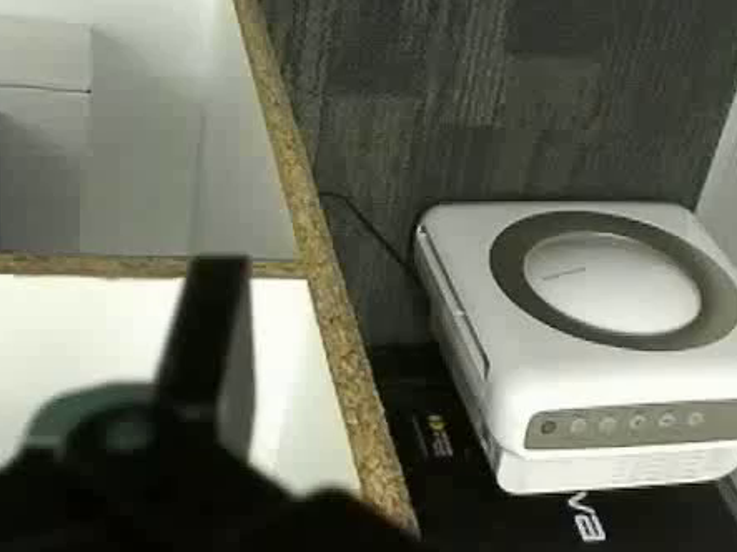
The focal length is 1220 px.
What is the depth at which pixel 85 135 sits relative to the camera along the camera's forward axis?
599 millimetres

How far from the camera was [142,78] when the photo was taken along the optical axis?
2.101 ft

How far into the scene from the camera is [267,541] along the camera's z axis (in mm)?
93

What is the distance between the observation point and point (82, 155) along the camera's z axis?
0.60 metres

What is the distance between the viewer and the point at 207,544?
0.316 feet

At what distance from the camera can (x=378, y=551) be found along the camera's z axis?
9.1 cm

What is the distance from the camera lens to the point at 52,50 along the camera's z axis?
1.975ft

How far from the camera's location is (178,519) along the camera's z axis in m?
0.10

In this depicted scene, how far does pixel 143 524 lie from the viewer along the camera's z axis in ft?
0.33
